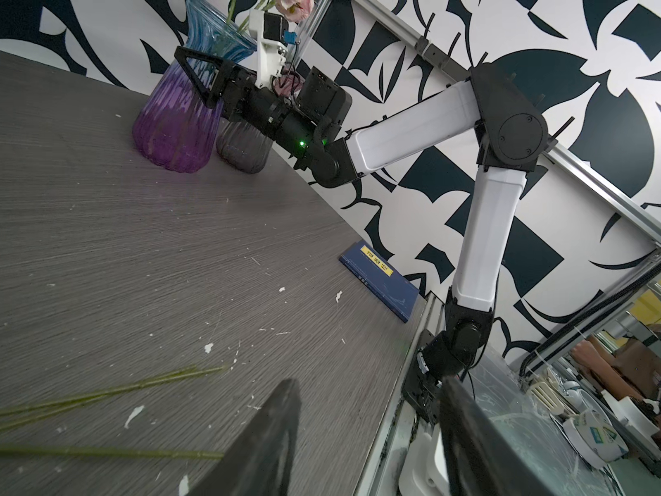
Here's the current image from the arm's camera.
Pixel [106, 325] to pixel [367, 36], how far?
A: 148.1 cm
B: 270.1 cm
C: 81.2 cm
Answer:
C: 81.2 cm
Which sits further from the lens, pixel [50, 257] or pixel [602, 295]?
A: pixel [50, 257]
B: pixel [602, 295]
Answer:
B: pixel [602, 295]
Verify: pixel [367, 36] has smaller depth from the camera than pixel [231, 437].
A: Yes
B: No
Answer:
B: No
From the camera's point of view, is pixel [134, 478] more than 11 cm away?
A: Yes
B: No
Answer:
A: Yes
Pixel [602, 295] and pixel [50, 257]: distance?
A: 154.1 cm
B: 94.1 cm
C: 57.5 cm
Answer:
B: 94.1 cm
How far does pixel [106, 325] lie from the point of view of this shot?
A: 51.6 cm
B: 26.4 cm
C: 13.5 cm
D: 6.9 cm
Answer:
B: 26.4 cm
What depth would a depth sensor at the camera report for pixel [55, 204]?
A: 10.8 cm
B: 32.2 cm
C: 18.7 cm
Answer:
B: 32.2 cm
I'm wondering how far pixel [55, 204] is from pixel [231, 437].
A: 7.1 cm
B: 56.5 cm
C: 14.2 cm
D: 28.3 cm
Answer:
D: 28.3 cm
